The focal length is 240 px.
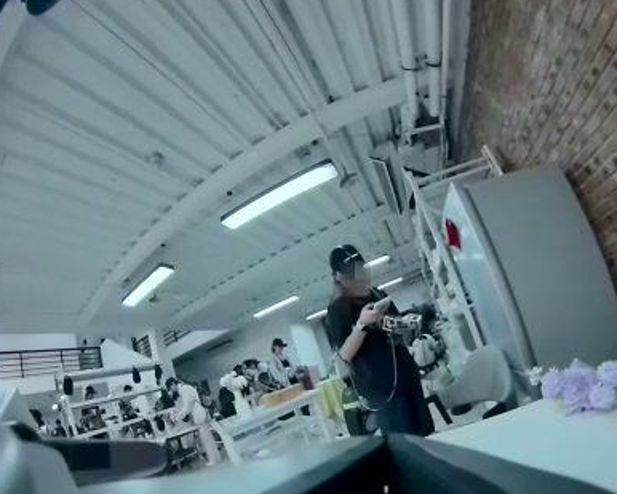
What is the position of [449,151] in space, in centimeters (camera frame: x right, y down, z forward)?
(136.5, -108.0, 224.9)

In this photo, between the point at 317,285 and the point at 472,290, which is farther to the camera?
the point at 317,285

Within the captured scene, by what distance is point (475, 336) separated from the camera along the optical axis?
3.663 feet

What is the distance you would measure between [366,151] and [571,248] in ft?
7.447

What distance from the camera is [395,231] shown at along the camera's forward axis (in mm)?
3803

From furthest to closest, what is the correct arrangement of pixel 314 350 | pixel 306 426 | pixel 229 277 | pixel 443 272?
pixel 229 277, pixel 314 350, pixel 443 272, pixel 306 426

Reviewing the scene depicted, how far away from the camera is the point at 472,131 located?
1.668 m

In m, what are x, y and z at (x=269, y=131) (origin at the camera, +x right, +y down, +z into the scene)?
(-0.368, -0.998, 2.208)

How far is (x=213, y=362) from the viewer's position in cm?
419.2

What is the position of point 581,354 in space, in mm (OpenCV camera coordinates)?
(1034, 352, 478)

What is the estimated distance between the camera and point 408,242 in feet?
12.412

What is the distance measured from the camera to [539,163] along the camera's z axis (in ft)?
3.159

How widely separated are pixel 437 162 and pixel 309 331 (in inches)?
122.49

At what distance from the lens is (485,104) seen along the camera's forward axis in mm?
1332

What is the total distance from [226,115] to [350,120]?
975 mm

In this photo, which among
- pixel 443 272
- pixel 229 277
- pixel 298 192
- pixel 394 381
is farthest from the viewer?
pixel 229 277

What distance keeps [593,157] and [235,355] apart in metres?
4.851

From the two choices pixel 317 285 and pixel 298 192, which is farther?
pixel 317 285

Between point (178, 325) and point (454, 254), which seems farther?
point (178, 325)

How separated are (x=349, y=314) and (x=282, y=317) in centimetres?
307.8

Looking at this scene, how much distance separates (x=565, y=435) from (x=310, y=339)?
3.907 meters

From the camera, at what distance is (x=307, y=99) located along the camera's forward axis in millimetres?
1957

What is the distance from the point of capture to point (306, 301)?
13.244ft
